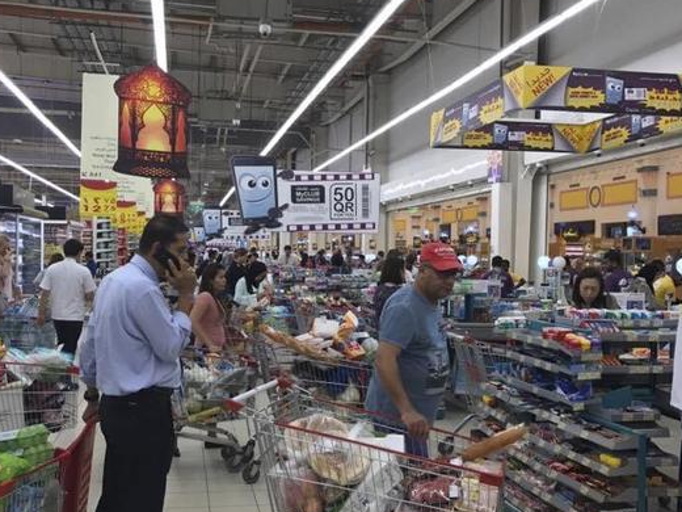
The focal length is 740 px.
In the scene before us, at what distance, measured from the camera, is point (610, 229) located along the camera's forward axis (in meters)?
13.2

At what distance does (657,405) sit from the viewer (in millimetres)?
5004

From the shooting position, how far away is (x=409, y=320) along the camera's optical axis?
11.3 ft

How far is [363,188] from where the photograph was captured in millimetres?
12660

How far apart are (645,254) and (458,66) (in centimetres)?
814

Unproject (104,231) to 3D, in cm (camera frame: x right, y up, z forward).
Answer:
(-417, 43, 1295)

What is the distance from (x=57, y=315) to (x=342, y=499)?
5841 mm

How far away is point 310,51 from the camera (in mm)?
20767

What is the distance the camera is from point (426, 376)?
3594 mm

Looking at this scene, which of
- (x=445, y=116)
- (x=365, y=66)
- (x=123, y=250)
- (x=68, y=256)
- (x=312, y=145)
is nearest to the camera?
(x=68, y=256)

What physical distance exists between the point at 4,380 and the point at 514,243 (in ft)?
42.1

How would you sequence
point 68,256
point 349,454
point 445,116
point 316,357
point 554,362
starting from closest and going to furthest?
1. point 349,454
2. point 554,362
3. point 316,357
4. point 68,256
5. point 445,116

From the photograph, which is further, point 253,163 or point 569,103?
point 253,163

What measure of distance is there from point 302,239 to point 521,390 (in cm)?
3265

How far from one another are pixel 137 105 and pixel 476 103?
4289 millimetres

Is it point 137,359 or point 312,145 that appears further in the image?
point 312,145

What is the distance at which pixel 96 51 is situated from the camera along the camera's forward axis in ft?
60.3

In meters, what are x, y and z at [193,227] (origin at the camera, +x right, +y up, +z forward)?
(-8.58, 1.63, 42.89)

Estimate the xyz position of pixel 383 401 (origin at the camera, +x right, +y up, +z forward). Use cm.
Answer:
(21, -73, 369)

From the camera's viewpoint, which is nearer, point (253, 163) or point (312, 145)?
point (253, 163)

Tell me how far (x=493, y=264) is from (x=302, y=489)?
351 inches

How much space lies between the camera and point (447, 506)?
2.68 meters

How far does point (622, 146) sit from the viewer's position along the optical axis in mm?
12350
